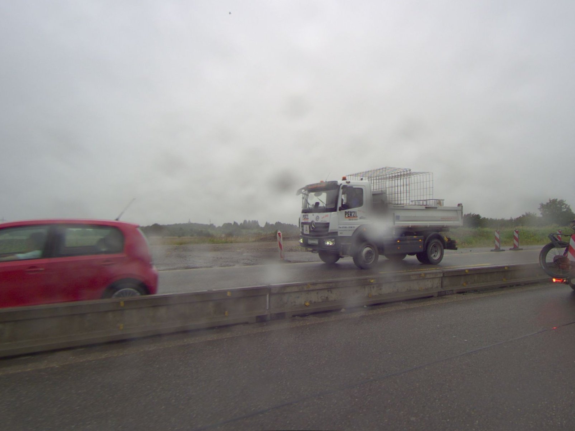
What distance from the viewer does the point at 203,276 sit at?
5.75 meters

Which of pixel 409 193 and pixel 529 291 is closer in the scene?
pixel 529 291

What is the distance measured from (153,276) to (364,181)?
8.16 meters

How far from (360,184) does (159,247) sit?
776cm

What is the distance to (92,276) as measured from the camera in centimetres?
498

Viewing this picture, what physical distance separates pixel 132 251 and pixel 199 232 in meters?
1.05

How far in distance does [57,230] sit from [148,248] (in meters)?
1.18

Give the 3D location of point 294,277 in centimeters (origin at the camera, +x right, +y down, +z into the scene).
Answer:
(21, 155, 926)

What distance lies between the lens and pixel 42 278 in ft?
15.4

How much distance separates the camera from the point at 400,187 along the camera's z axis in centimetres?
1232

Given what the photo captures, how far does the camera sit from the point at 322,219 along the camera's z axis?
12.9 metres

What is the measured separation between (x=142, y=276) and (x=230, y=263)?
1392 millimetres

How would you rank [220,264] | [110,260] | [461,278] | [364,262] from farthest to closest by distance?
[364,262] → [461,278] → [220,264] → [110,260]

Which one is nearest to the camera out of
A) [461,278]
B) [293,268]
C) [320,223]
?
[461,278]

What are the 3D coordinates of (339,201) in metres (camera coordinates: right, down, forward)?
(1.76, -0.46, 11.89)

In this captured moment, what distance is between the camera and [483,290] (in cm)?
668

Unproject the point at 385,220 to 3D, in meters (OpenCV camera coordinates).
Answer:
(3.34, 0.16, 11.98)

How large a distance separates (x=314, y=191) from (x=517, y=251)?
735 cm

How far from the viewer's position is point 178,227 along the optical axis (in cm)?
558

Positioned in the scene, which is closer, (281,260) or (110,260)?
(110,260)

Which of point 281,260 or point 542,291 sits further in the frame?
point 281,260

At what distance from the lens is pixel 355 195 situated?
13631 millimetres

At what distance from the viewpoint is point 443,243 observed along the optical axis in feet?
44.0
